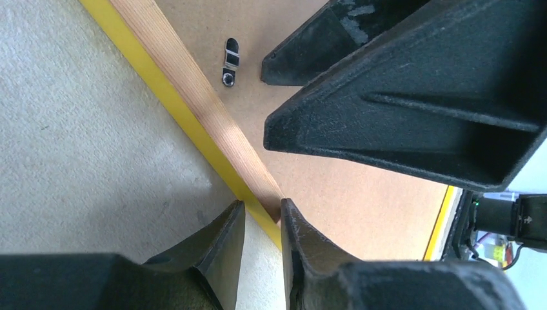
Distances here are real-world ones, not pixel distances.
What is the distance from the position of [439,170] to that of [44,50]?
139 millimetres

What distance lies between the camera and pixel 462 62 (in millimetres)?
76

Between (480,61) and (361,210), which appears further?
(361,210)

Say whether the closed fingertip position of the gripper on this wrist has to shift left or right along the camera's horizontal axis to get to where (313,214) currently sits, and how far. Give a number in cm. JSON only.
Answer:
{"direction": "right", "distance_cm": 3.3}

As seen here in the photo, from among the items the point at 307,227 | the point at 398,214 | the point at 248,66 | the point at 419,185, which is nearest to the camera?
the point at 307,227

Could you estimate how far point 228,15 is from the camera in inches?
5.57

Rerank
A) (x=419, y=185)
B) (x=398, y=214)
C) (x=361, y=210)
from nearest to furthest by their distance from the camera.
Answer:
1. (x=361, y=210)
2. (x=398, y=214)
3. (x=419, y=185)

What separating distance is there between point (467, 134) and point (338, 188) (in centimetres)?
12.7

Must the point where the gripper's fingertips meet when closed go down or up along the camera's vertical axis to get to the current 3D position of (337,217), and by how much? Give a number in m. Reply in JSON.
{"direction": "down", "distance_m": 0.021}

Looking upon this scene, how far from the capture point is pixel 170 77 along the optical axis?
107 millimetres

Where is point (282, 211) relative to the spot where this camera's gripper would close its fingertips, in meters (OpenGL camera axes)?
(0.010, 0.001, 0.023)

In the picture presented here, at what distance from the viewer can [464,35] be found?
7.1 cm

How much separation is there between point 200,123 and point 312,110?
5.4cm

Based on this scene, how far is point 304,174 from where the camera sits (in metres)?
0.185

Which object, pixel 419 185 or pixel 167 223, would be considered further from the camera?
pixel 419 185

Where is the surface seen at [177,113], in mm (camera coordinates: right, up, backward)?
(-44, 19, -120)

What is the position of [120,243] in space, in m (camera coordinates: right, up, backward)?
(-0.064, -0.035, -0.113)

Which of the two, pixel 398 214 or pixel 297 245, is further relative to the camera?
pixel 398 214

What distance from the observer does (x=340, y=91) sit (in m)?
0.082

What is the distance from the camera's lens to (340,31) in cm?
13.1

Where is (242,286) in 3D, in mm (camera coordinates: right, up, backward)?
(-20, -73, -157)

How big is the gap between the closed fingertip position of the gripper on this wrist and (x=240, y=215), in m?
0.030

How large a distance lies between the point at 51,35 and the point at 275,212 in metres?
0.118

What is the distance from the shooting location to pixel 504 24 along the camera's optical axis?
0.227ft

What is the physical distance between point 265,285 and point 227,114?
10.8 centimetres

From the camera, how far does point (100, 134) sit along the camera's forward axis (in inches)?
4.17

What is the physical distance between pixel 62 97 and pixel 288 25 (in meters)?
0.125
